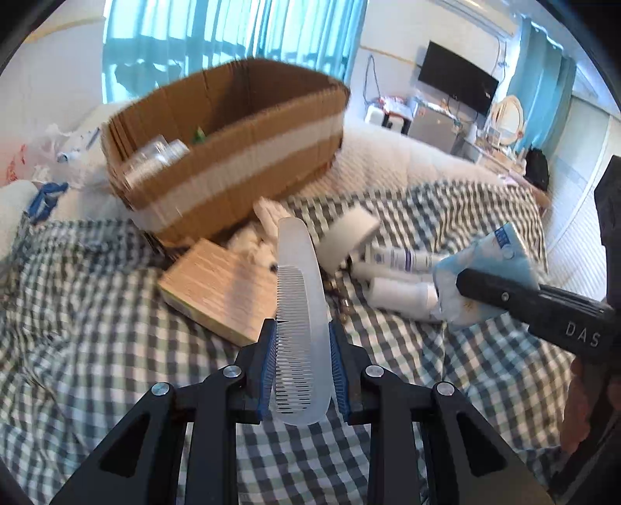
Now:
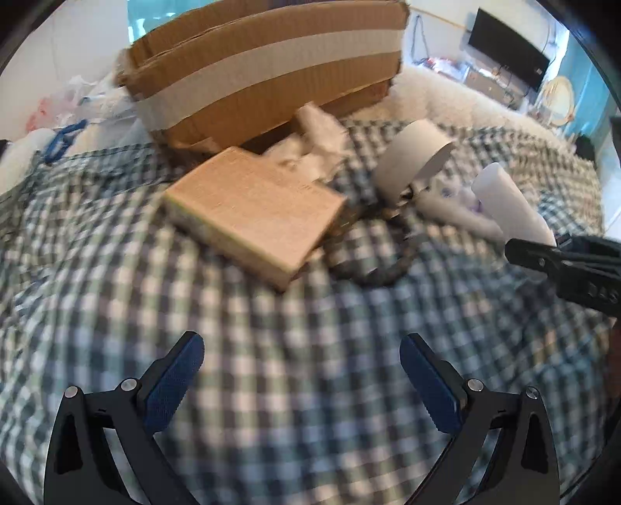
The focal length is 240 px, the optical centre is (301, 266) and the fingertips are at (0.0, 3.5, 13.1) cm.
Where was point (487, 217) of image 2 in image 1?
[413, 275]
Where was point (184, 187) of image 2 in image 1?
[173, 280]
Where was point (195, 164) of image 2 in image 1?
[176, 256]
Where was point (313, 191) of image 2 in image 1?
[269, 281]
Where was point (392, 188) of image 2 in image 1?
[330, 265]
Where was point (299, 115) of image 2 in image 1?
[255, 210]
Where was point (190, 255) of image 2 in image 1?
[183, 330]
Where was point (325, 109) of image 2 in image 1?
[276, 199]
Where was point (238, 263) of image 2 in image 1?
[218, 335]
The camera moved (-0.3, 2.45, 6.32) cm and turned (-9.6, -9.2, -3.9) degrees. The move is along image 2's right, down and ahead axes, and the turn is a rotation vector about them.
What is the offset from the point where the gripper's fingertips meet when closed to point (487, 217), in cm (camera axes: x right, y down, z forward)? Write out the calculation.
In image 1: (413, 275)
Lens distortion: too large to triangulate
Estimated depth ~ 17.7 cm
Right of the camera ~ 18.1 cm
Down from the camera ~ -4.7 cm
From the fingertips = (right, down, depth) - fingertips = (18.1, -4.7, 17.7) - (0.0, 3.5, 13.1) = (18.1, -8.2, 4.6) cm
If I closed now, would that point be between the fingertips? no
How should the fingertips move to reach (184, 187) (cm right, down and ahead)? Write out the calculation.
In image 1: (173, 280)
Lens distortion: too large to triangulate
Estimated depth ~ 13.6 cm
Right of the camera ~ -7.5 cm
Down from the camera ~ -5.1 cm
From the fingertips = (right, down, depth) - fingertips = (-7.5, -5.1, 13.6) - (0.0, 3.5, 13.1) = (-7.5, -8.6, 0.5) cm
If I closed now, would that point be between the fingertips? no
